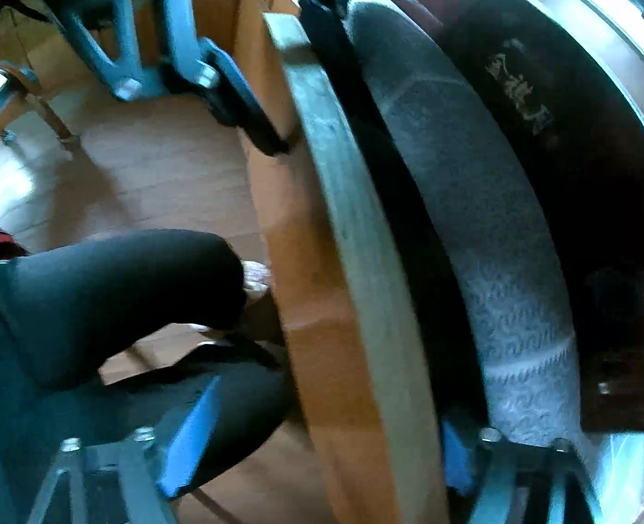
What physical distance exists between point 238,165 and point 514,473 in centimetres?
103.2

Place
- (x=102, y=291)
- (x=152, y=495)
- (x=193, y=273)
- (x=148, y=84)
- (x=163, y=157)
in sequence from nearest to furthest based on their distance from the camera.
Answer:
1. (x=152, y=495)
2. (x=148, y=84)
3. (x=102, y=291)
4. (x=193, y=273)
5. (x=163, y=157)

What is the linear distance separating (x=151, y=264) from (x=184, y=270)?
0.043 m

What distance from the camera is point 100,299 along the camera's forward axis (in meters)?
0.219

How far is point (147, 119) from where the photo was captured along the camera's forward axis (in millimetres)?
907

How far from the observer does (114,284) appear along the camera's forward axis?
0.233m

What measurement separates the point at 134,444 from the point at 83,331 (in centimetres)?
23.5

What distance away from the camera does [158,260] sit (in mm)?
275

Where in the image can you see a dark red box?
[594, 206]

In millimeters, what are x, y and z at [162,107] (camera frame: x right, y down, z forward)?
(-663, -676, 936)

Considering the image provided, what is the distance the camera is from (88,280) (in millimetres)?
212

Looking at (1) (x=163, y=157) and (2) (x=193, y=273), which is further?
(1) (x=163, y=157)

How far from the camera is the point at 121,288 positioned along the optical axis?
0.238 meters

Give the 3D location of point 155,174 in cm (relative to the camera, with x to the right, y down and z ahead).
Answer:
(-58.1, -32.5, 85.0)

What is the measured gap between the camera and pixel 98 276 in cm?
22.2

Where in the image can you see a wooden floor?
[133, 170]

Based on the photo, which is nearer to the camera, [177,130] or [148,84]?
[148,84]

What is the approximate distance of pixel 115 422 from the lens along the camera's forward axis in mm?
181

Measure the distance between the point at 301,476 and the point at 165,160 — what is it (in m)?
1.127
